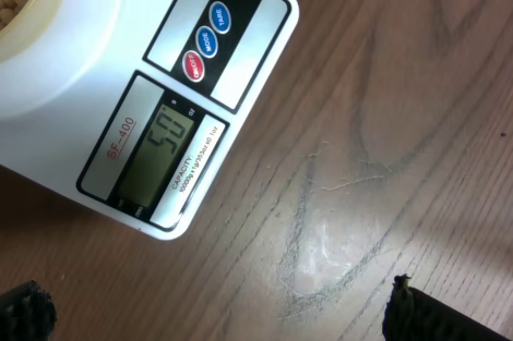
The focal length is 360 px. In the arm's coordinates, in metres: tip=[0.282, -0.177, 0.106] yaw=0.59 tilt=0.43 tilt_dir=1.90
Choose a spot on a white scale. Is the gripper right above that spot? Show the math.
White scale: pixel (123, 145)
Going straight down, the gripper lands at: (197, 231)
Gap right in the image ≈ -0.039 m
Gap up in the image ≈ 0.049 m
Image right, in the arm's axes = (cos(yaw), sin(yaw)) = (cos(0.59), sin(0.59)) = (0.831, 0.556)
Image up, in the arm's axes = (-sin(yaw), cos(yaw)) = (-0.556, 0.831)
Move = gap right * image right + gap up * image up = -0.039 * (0.831, 0.556) + 0.049 * (-0.556, 0.831) = (-0.060, 0.019) m
Target = tip + move = (0.282, -0.177) + (-0.060, 0.019) = (0.222, -0.158) m
Length of the move = sqrt((-0.060)^2 + 0.019^2) = 0.063 m
Lined up (within 0.02 m)? 0.063 >= 0.02, so no
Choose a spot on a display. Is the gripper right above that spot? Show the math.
Display: pixel (159, 150)
Going straight down, the gripper lands at: (197, 231)
Gap right in the image ≈ -0.021 m
Gap up in the image ≈ 0.046 m
Image right, in the arm's axes = (cos(yaw), sin(yaw)) = (cos(0.59), sin(0.59)) = (0.831, 0.556)
Image up, in the arm's axes = (-sin(yaw), cos(yaw)) = (-0.556, 0.831)
Move = gap right * image right + gap up * image up = -0.021 * (0.831, 0.556) + 0.046 * (-0.556, 0.831) = (-0.043, 0.027) m
Target = tip + move = (0.282, -0.177) + (-0.043, 0.027) = (0.239, -0.150) m
Length of the move = sqrt((-0.043)^2 + 0.027^2) = 0.051 m
Lined up (within 0.02 m)? 0.051 >= 0.02, so no
